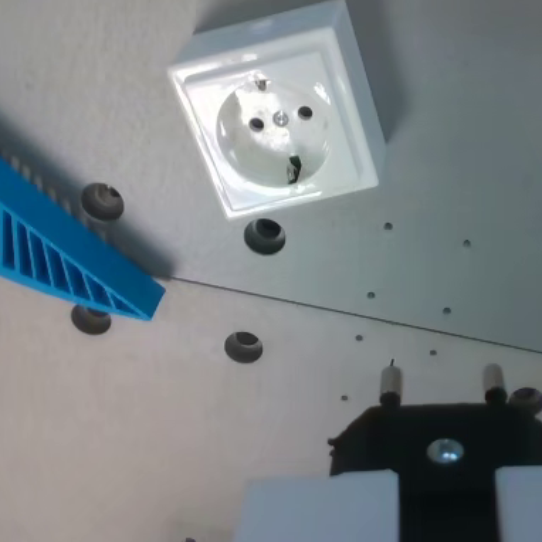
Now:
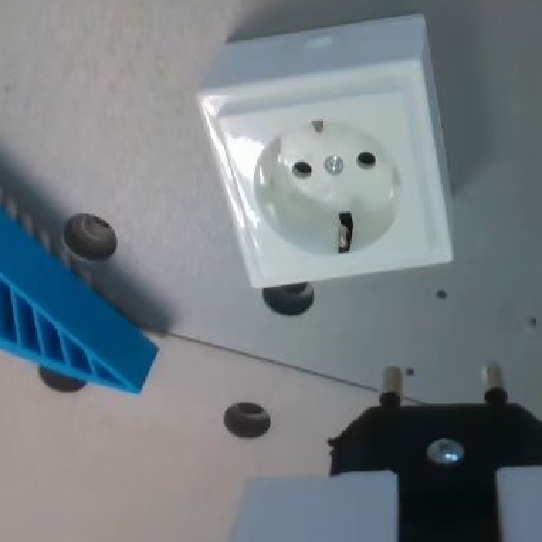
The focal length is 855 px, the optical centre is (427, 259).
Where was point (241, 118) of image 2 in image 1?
[203, 84]
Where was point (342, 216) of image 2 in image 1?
[292, 159]
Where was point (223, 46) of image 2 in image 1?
[191, 37]
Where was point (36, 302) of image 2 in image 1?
[62, 250]
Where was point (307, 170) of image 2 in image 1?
[260, 125]
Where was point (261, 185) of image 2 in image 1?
[223, 136]
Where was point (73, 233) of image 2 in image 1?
[88, 201]
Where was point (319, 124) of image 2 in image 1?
[262, 83]
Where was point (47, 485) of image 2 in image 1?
[86, 419]
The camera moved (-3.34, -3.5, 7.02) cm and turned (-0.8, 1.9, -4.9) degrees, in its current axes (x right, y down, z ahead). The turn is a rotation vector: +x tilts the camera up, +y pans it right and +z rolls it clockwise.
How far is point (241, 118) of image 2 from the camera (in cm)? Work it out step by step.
Same point in image 1: (203, 84)
Lens distortion: small
With the camera's turn undone = (203, 84) rotated by (0.8, -1.9, 4.9) degrees = (188, 50)
Shift in y = 50 − 118 = -68 px
Pixels from centre = 50 − 259 = -209 px
Depth = (focal length × move down − pixels from centre × move ahead) / shift = (855 × (-3.5) − (-209) × 7.02) / (-68) = (-2992.5 − (-1467.18)) / (-68) = -1525.32 / (-68) = 22.4 cm
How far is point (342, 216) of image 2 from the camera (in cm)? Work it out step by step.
Same point in image 1: (292, 159)
Lens distortion: small
With the camera's turn undone = (292, 159) rotated by (0.8, -1.9, 4.9) degrees = (272, 134)
Shift in y = 134 − 216 = -82 px
Pixels from centre = 134 − 259 = -125 px
Depth = (focal length × move down − pixels from centre × move ahead) / shift = (855 × (-3.5) − (-125) × 7.02) / (-82) = (-2992.5 − (-877.5)) / (-82) = -2115 / (-82) = 25.8 cm
